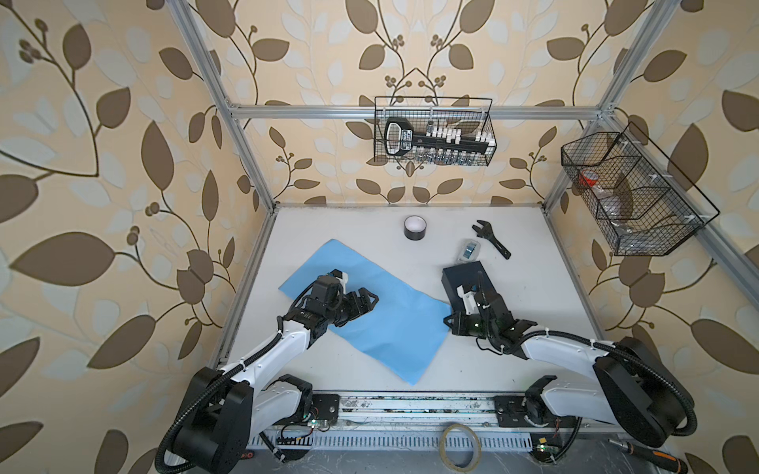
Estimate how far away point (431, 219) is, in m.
1.18
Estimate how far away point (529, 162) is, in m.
1.10
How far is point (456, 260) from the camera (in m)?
1.02
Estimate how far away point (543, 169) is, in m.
1.12
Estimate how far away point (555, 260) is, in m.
1.06
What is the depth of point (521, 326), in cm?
66.1
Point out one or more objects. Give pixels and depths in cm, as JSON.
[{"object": "white tape dispenser", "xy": [469, 251], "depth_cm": 102.1}, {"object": "red object in basket", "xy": [587, 179], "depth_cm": 81.4}, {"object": "black tape roll", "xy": [414, 226], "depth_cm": 114.5}, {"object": "clear tape ring", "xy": [474, 437], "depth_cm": 68.0}, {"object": "black adjustable wrench", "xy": [486, 231], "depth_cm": 112.7}, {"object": "socket set holder", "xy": [438, 145], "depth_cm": 85.8}]
